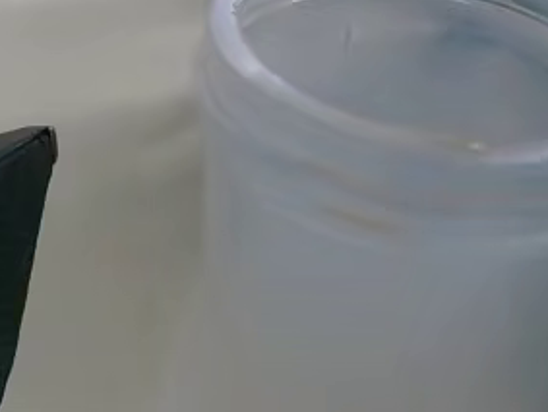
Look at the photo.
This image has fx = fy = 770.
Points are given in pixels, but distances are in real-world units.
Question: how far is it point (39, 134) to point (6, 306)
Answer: 2.5 cm.

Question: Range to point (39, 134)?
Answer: 9.6 cm.

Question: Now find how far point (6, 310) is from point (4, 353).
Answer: 0.4 cm.

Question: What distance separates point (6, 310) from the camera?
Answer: 8.2 cm.

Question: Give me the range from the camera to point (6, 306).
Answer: 8.2 cm.

